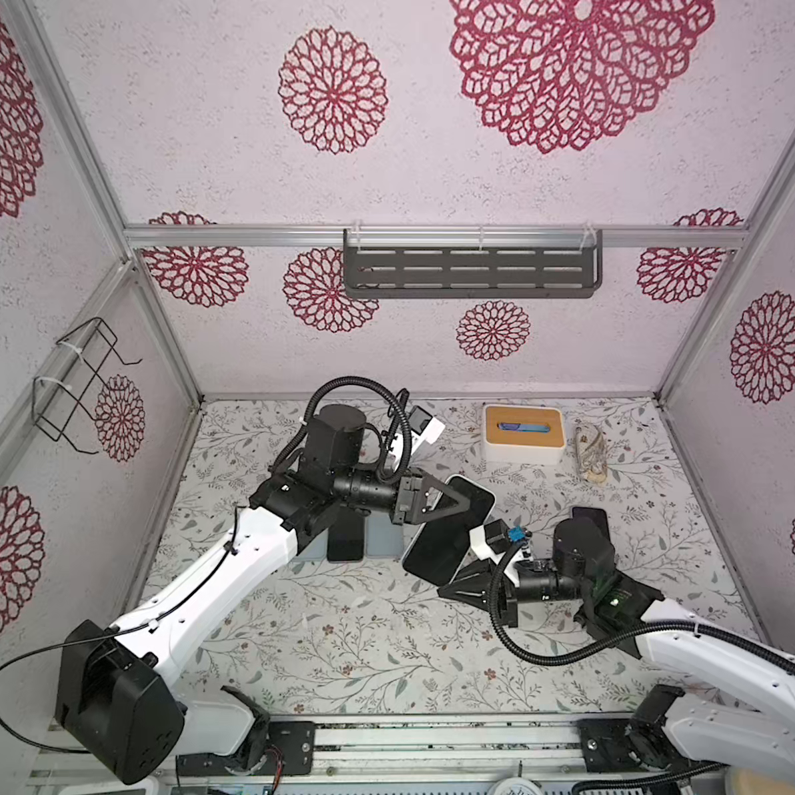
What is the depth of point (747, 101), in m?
0.793
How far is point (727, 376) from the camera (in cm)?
105.3
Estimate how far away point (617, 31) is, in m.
0.721
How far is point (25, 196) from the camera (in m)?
0.718
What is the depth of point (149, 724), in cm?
41.6
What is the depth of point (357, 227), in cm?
92.0
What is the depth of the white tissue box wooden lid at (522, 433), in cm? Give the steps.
Edges: (480, 433), (565, 433)
True size ≈ 18.7 cm
Size in pixels = 565 - 480 = 85 px
Focal length ≈ 500 px
Depth = focal length * true size / size in pixels = 500 * 18.7 / 85 = 110.0 cm
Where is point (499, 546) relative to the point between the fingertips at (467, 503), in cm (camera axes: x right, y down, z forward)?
3.2, 4.5, -5.4
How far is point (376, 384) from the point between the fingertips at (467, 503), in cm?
22.2
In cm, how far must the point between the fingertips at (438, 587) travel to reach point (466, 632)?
23.9
